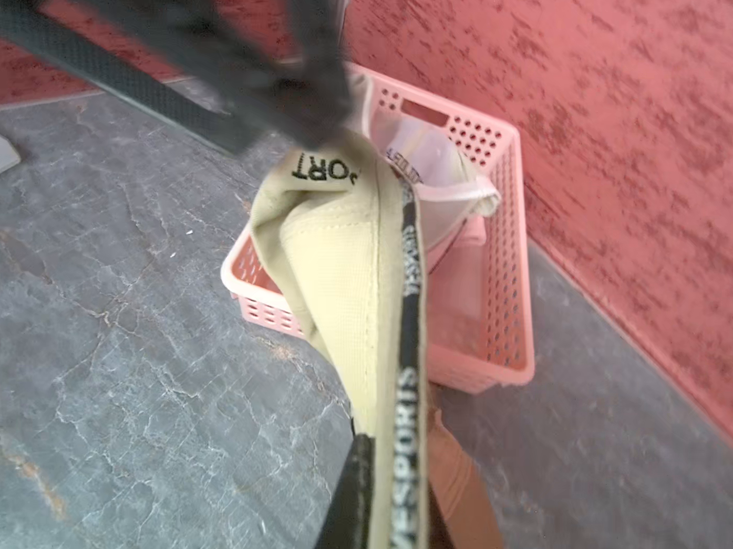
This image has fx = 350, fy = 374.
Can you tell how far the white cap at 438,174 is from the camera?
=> Approximately 17.0 inches
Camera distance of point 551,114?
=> Approximately 16.3 inches
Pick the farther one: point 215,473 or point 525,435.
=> Point 525,435
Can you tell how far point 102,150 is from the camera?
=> Approximately 15.8 inches
